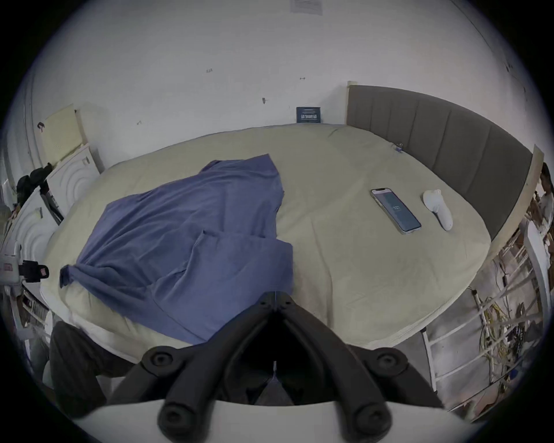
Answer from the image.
nearer the camera, the spot at (251, 209) or the spot at (328, 302) ... The spot at (328, 302).
the spot at (401, 175) depth ... 15.9 in.
spatial distance the spot at (379, 144) to the spot at (172, 323) ... 33.8 in.
